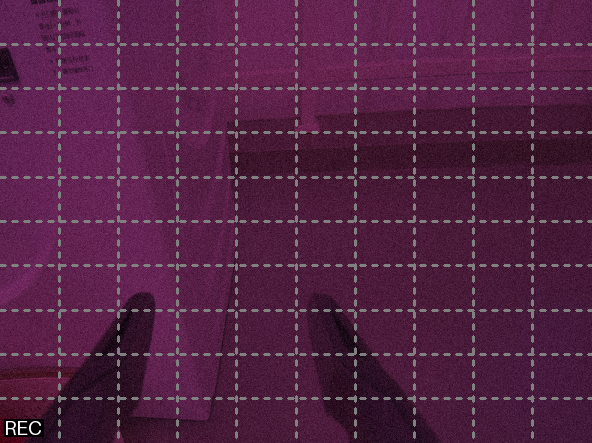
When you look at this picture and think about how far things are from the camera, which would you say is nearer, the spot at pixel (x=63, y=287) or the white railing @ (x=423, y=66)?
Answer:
the spot at pixel (x=63, y=287)
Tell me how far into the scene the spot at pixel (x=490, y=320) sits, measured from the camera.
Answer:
about 71.5 cm
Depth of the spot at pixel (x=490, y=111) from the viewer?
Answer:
about 136.3 cm
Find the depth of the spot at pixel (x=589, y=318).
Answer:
about 72.5 cm
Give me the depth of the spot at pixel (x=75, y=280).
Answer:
about 34.6 cm
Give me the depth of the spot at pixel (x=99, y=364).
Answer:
about 7.1 cm
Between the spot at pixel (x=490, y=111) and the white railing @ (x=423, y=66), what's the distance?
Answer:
about 27.9 cm
